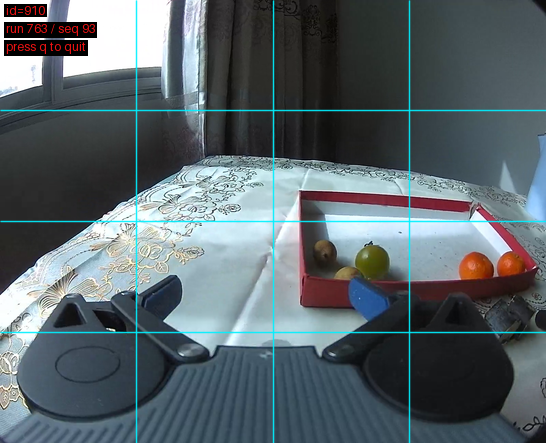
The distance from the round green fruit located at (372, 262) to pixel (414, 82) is 46.0 in.
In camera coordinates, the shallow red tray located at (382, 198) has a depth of 13.6 in.
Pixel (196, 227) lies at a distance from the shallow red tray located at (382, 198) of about 10.5 in.
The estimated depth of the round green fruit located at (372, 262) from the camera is 8.6 in.
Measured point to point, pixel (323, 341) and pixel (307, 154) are 44.0 in apart.
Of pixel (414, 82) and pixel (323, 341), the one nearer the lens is pixel (323, 341).
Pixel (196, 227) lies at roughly 13.0 in from the camera.
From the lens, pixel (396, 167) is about 45.0 in away.
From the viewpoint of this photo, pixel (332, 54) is 43.4 in away.
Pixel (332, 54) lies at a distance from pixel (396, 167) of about 26.6 in.
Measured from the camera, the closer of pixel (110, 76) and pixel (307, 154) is pixel (110, 76).
